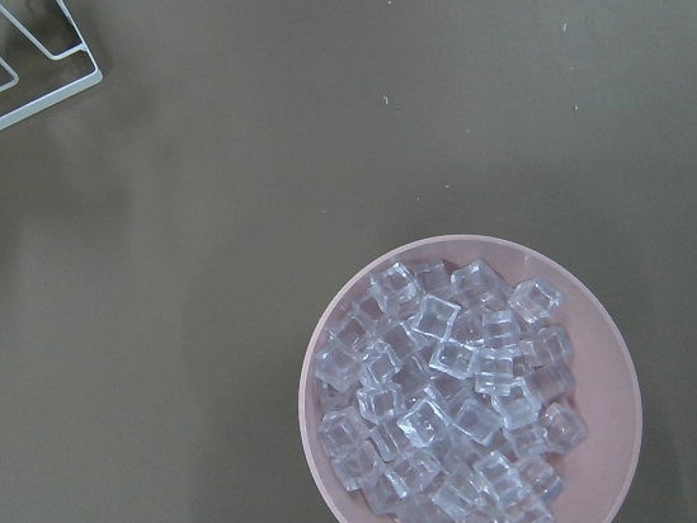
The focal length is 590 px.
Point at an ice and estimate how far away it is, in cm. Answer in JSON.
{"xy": [566, 430], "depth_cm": 37.5}
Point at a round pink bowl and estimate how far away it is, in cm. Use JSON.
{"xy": [597, 470], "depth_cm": 35.5}
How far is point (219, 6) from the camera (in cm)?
48.1
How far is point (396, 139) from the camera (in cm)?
46.5
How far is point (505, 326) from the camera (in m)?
0.377
